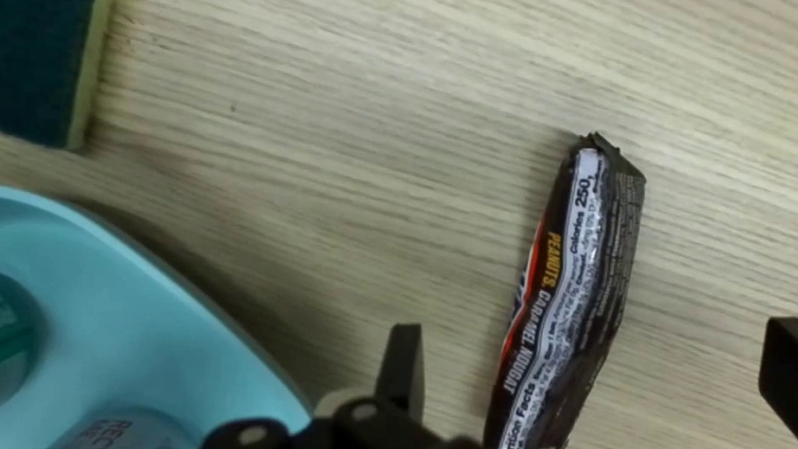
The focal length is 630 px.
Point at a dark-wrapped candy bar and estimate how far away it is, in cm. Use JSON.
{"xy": [564, 315], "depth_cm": 20.3}
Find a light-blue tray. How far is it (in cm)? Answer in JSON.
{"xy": [149, 298], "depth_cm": 22.2}
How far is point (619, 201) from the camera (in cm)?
19.6
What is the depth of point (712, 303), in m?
0.231
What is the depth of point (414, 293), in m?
0.227
